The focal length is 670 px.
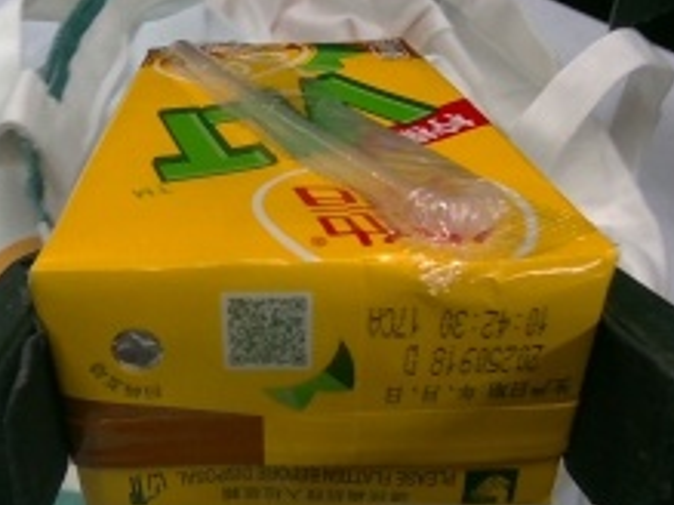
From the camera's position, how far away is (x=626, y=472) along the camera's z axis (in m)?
0.076

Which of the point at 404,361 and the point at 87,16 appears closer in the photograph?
the point at 404,361

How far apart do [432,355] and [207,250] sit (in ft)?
0.090

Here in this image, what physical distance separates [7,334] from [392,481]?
0.050 metres

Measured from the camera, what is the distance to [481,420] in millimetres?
82

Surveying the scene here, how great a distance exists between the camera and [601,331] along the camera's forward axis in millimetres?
79

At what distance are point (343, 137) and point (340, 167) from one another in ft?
0.033

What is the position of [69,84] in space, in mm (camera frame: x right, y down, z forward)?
(-87, -55, 206)

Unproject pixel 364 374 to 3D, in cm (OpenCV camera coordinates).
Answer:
(0.3, 1.4, 7.7)

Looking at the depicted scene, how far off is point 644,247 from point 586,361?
22.9cm

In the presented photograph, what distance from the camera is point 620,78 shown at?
0.292 m

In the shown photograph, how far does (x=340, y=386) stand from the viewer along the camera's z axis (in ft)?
0.255

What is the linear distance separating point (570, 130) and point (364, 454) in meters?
0.232

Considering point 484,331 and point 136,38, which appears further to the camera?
point 136,38

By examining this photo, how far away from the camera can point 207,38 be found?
0.935 ft

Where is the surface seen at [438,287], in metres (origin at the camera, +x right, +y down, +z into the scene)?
(0.010, 0.004, 0.071)

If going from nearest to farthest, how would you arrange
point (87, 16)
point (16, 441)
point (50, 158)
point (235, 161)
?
point (16, 441), point (235, 161), point (50, 158), point (87, 16)

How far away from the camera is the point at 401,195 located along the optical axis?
0.266ft

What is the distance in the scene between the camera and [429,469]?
8.6 centimetres

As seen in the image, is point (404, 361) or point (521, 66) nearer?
point (404, 361)

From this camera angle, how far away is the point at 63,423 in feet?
0.256

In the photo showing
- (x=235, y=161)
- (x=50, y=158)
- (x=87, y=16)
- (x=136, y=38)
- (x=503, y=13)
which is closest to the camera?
(x=235, y=161)

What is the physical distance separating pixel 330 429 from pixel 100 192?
0.041 meters
